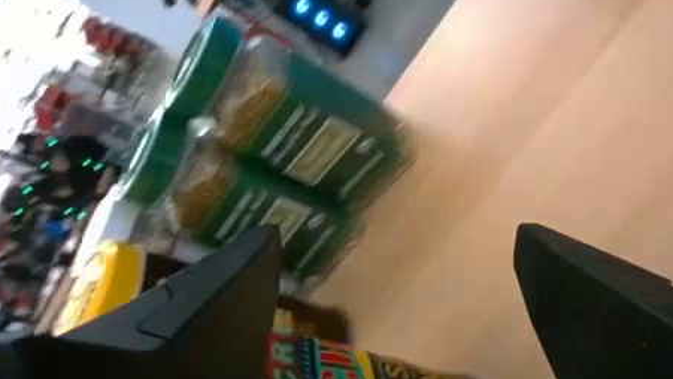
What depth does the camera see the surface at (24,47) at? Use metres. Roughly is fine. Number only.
4.0
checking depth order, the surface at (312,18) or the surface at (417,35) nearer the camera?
surface at (417,35)
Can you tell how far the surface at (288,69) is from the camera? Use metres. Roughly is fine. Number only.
0.2
